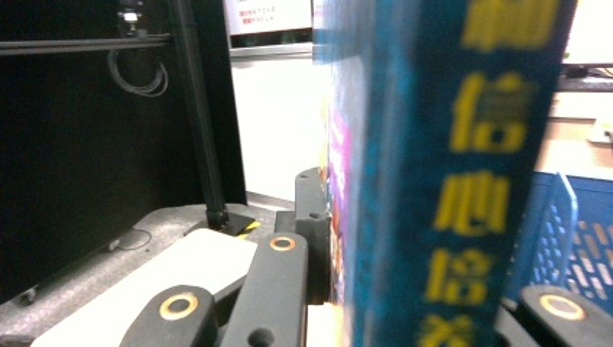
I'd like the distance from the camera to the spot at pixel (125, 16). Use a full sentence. The spot at pixel (125, 16) has a depth from the camera of 1.32 meters.
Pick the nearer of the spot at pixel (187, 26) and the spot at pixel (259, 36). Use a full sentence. Of the spot at pixel (187, 26) and the spot at pixel (259, 36), the lower depth value goes to the spot at pixel (187, 26).
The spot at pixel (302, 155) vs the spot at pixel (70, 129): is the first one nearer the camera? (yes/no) no
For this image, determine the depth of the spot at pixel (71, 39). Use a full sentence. The spot at pixel (71, 39) is at a depth of 1.23 meters.
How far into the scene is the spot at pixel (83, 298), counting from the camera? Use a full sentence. The distance from the camera to the spot at pixel (83, 298) is 1.41 meters.
